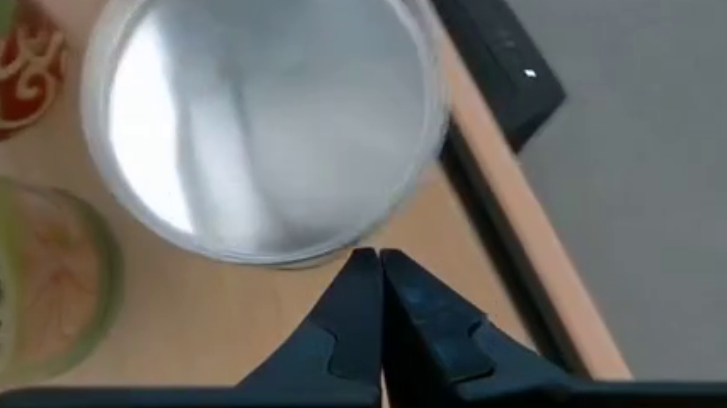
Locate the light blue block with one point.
not in frame

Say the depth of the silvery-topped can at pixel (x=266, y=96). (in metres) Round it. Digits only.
0.11

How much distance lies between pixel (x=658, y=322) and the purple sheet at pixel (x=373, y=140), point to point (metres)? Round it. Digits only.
no purple sheet in view

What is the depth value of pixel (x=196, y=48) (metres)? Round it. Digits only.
0.11

